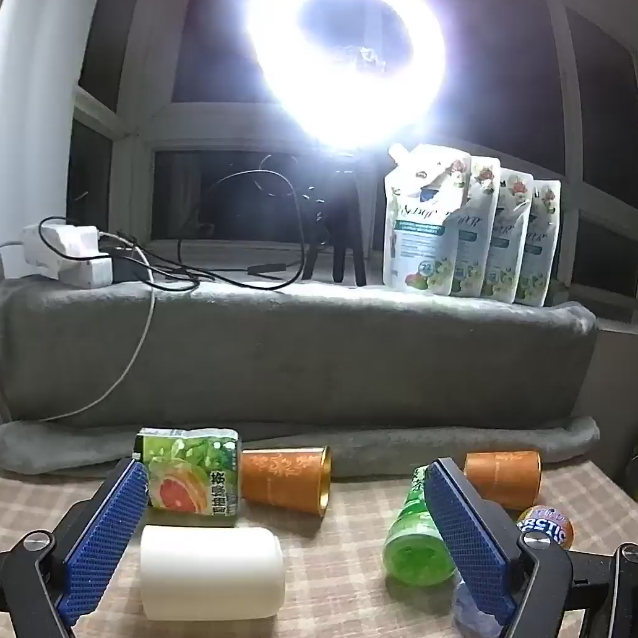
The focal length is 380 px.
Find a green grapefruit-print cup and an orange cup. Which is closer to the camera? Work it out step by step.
Green grapefruit-print cup: at (415, 556), depth ≈ 26.3 cm
Orange cup: at (281, 477), depth ≈ 34.4 cm
Depths: 26.3 < 34.4
Closer: green grapefruit-print cup
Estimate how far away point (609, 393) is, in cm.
48.7
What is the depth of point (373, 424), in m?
0.452
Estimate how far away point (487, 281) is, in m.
0.542
